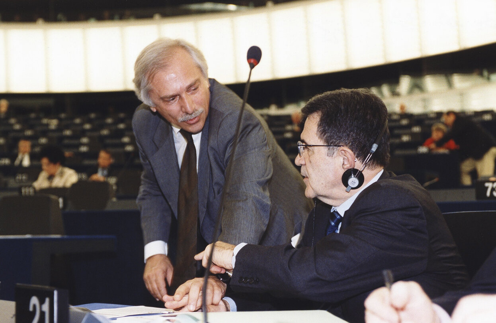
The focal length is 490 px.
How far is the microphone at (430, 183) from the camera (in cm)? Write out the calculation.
Opposite edges: (423, 186), (438, 178)
True size across the line of sight ≈ 15.5 cm
Size in pixels = √((438 - 423)² + (186 - 178)²) = 17 px
Distance from the camera = focal length · true size / size in pixels = 490 · 15.5 / 17 = 446.8 cm
